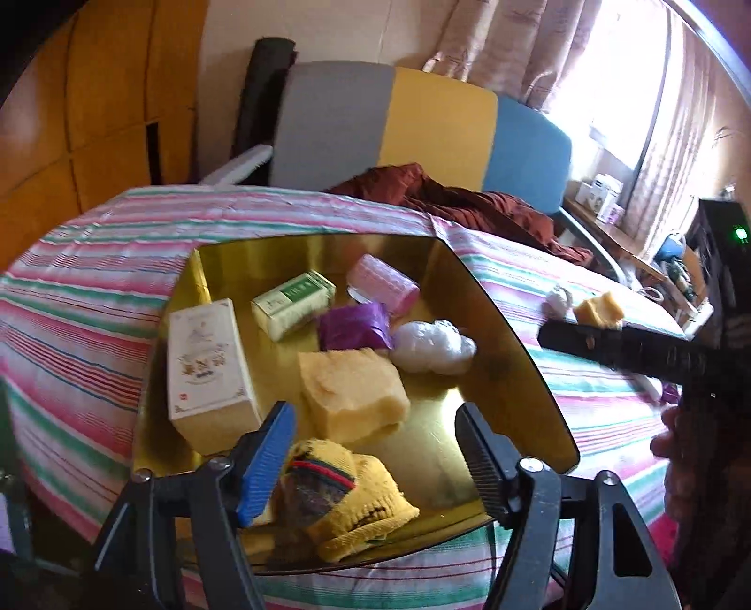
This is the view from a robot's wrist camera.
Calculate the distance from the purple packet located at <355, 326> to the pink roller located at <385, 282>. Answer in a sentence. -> That's roughly 6.7 centimetres.
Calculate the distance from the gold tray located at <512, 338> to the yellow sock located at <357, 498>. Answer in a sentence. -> That's roughly 17.5 centimetres.
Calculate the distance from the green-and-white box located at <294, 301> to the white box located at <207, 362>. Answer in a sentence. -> That's roughly 10.1 centimetres.
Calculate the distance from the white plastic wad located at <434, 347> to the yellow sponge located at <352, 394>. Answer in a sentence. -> That's roughly 8.2 centimetres.
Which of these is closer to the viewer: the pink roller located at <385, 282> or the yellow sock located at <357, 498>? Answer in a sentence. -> That's the yellow sock.
